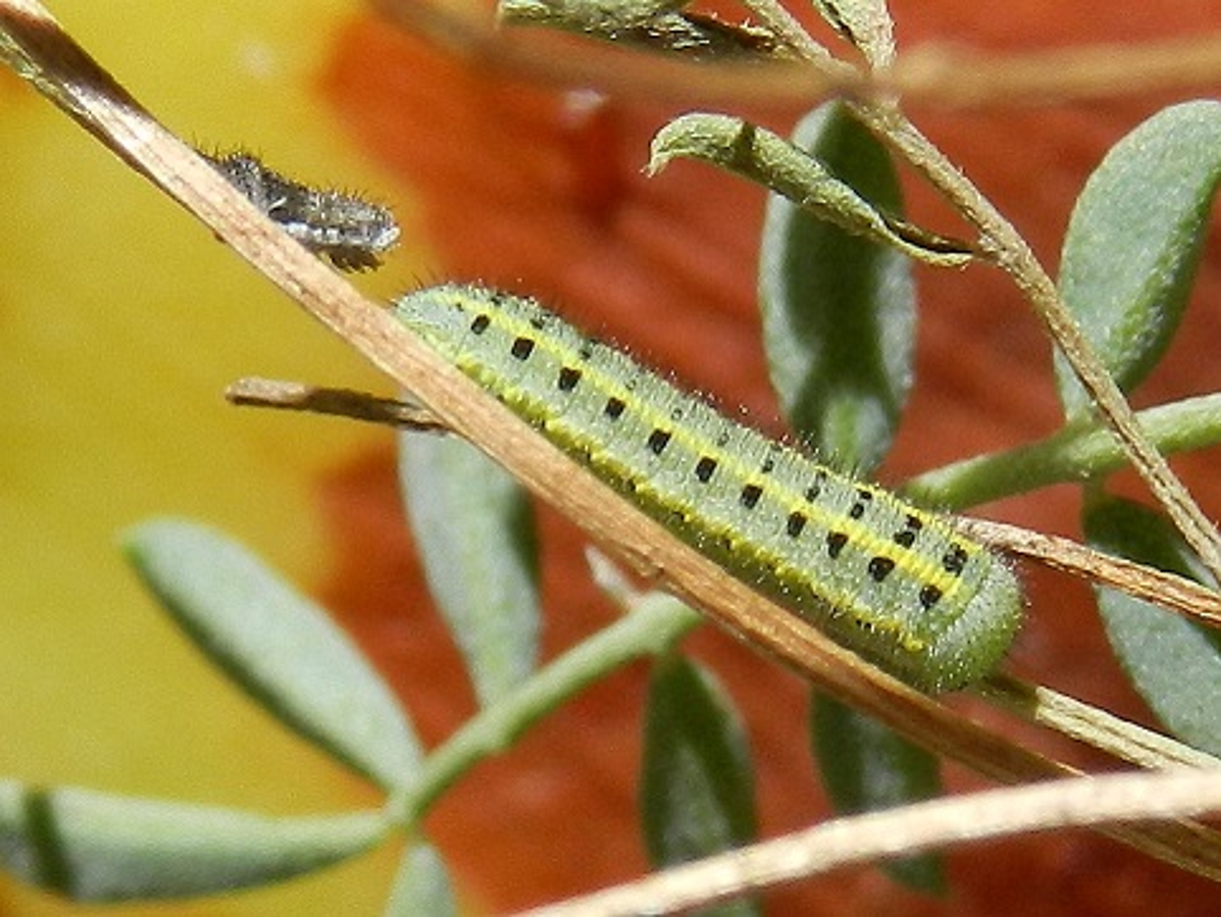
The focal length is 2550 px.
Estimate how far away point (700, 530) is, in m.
0.068
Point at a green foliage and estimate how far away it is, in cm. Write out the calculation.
Position in the image: (837, 305)
Opposite edges: (829, 105), (844, 464)
Apparent size = √((844 - 829)² + (464 - 105)²) = 359 px
Physical size ≈ 1.0 cm
Depth = focal length · physical size / apparent size = 2550 · 1.0 / 359 = 7.1 cm
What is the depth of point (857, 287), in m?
0.070
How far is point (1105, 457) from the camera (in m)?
0.066
